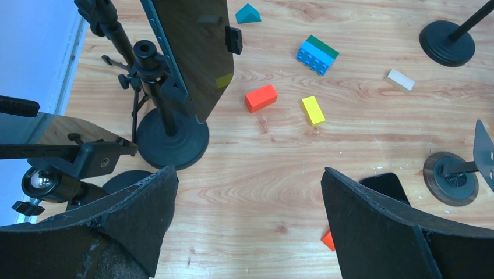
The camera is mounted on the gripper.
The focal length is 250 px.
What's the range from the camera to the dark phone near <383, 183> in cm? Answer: 40.5 cm.
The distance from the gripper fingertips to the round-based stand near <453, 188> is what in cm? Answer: 42.7 cm.
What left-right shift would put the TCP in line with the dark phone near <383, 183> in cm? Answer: 21.4 cm right.
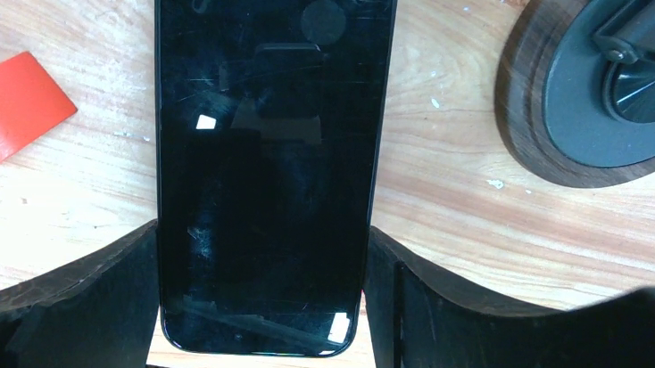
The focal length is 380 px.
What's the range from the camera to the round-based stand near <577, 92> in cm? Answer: 13.1 cm.
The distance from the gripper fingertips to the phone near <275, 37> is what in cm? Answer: 7.2 cm.
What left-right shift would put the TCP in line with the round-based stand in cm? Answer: 10.9 cm right.
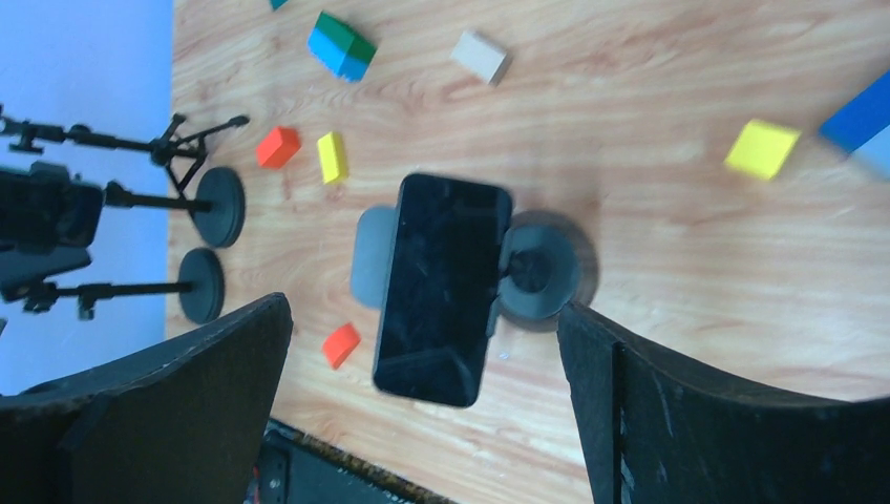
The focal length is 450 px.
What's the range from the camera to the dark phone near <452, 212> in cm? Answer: 27.3 cm.
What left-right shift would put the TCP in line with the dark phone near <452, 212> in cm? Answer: 1.3 cm right.
